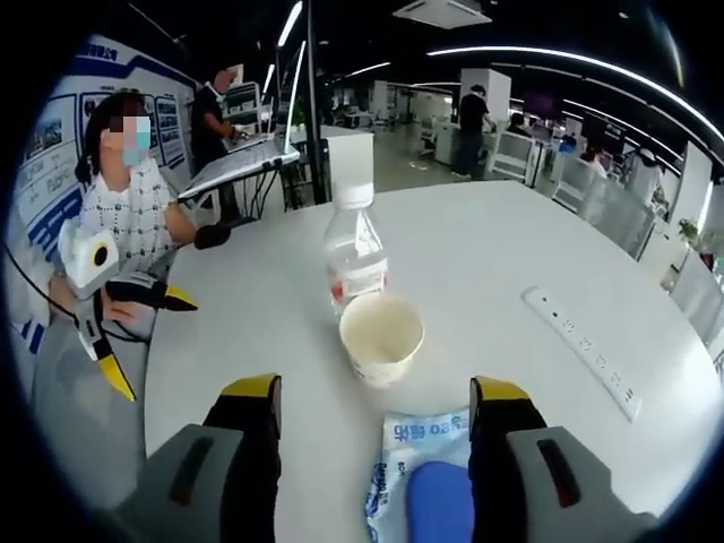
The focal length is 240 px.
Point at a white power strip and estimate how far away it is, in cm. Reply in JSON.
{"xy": [539, 300], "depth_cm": 31.3}
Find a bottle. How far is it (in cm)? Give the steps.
Pixel: (355, 255)
Endpoints: (325, 252), (381, 244)
Apparent size = √((381 - 325)² + (252 - 244)²) = 57 px
Actual size ≈ 4.9 cm
Depth = focal length × actual size / apparent size = 240 × 4.9 / 57 = 20.6 cm
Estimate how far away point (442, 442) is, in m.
0.17
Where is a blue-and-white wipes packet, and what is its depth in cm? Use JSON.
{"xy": [415, 441], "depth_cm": 17.2}
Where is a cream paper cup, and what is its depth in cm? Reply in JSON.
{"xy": [380, 327], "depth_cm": 22.6}
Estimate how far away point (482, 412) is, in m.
0.07
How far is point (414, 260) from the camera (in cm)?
38.8
